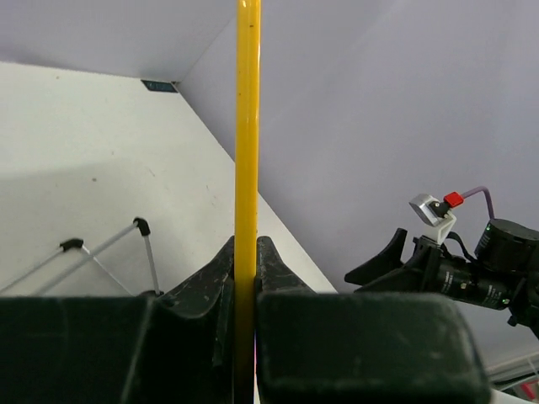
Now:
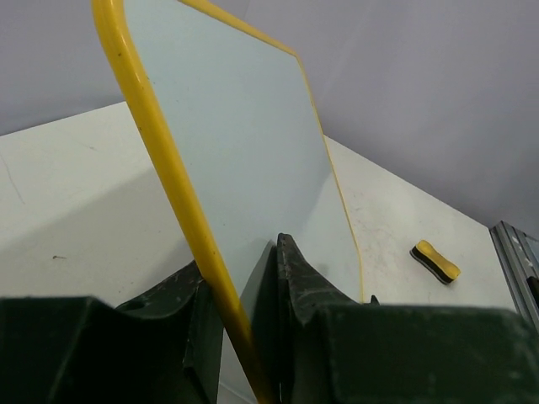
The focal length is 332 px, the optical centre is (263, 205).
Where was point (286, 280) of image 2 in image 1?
on the gripper
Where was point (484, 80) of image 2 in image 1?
[371, 185]
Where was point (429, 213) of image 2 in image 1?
hidden
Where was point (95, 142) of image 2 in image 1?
out of view
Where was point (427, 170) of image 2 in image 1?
[310, 242]
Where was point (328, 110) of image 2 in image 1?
hidden
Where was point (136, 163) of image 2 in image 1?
[16, 136]
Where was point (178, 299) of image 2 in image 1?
on the gripper
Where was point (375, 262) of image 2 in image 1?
hidden
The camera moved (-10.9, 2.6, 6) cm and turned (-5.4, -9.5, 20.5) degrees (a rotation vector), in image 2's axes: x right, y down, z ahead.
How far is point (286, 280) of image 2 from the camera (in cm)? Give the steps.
Same point in image 1: it moves with the camera, so can't triangulate
Depth by eye ≈ 9.2 cm
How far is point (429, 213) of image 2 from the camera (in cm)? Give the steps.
Same point in image 1: hidden, so can't triangulate
Depth by eye ≈ 61.8 cm
